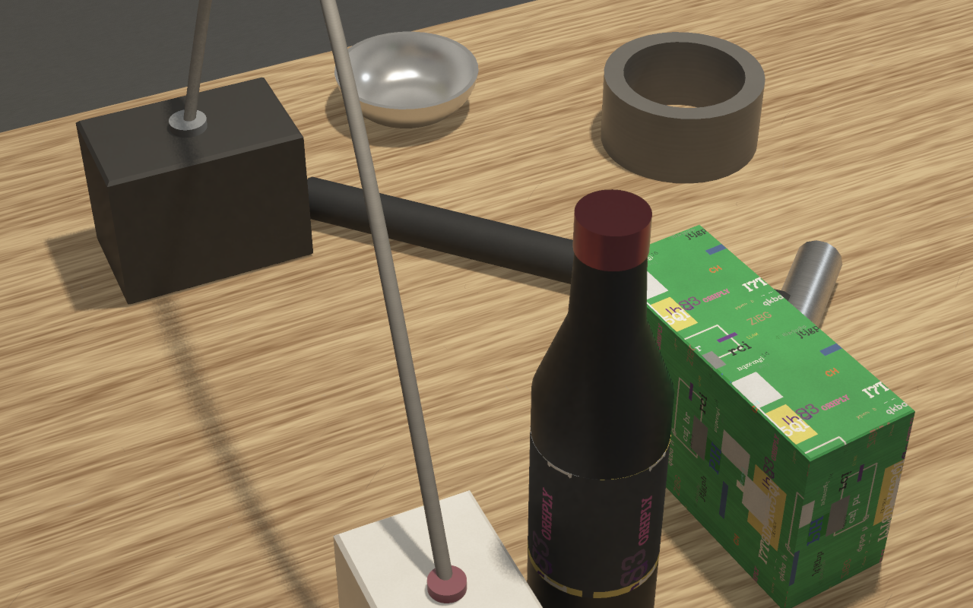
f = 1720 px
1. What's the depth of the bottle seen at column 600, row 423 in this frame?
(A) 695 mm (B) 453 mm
(A)
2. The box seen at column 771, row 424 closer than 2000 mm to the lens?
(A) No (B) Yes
(B)
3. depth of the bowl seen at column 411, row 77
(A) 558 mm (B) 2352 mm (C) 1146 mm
(C)
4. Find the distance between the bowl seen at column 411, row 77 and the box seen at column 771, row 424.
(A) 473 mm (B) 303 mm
(A)
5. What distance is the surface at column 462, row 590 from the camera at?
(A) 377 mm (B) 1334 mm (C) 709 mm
(C)
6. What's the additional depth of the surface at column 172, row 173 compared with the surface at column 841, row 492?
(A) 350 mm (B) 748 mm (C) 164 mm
(C)
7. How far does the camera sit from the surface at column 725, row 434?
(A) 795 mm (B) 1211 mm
(A)
